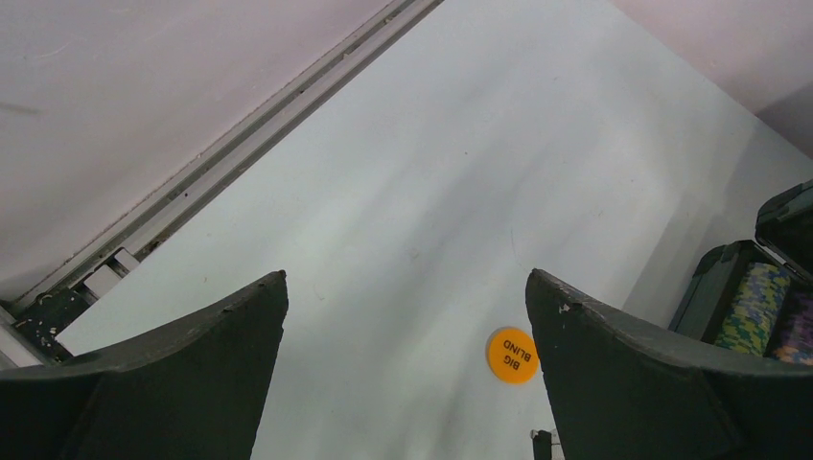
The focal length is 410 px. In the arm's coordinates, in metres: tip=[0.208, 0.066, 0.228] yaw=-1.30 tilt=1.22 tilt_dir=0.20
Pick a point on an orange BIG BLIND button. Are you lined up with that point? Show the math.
Orange BIG BLIND button: pixel (512, 356)
Going straight down, the gripper lands at: (358, 337)
Error right in the image ≈ 0.139 m
Error up in the image ≈ -0.015 m
Image right, in the arm's axes = (cos(yaw), sin(yaw)) = (cos(-1.30), sin(-1.30)) = (0.267, -0.964)
Image up, in the arm's axes = (-sin(yaw), cos(yaw)) = (0.964, 0.267)
Move = error right × image right + error up × image up = 0.139 × (0.267, -0.964) + (-0.015) × (0.964, 0.267) = (0.023, -0.138) m
Target = tip + move = (0.208, 0.066) + (0.023, -0.138) = (0.231, -0.072) m
Distance to move = √(0.023² + (-0.138)²) = 0.140 m
Lined up (within 0.02 m)? 0.140 ≥ 0.02, so no
